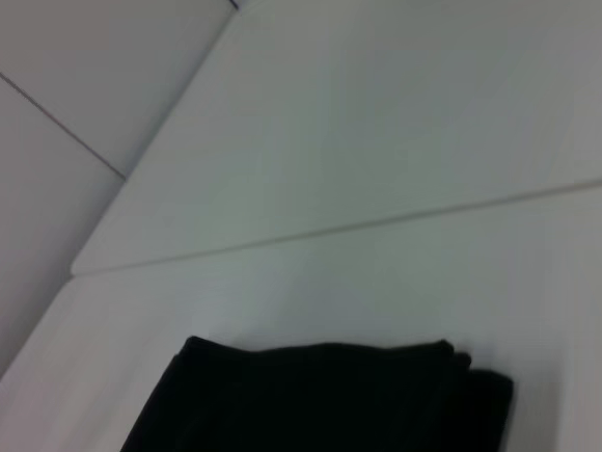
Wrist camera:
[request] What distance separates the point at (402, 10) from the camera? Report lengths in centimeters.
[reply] roughly 68.7 centimeters
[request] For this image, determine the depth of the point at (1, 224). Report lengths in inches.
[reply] roughly 32.4 inches
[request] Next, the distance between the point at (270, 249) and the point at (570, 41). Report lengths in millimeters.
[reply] roughly 284 millimeters
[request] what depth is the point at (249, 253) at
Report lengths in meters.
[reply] roughly 0.561 meters
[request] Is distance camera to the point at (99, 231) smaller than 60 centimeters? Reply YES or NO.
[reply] NO
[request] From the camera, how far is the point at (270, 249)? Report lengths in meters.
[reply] roughly 0.542 meters
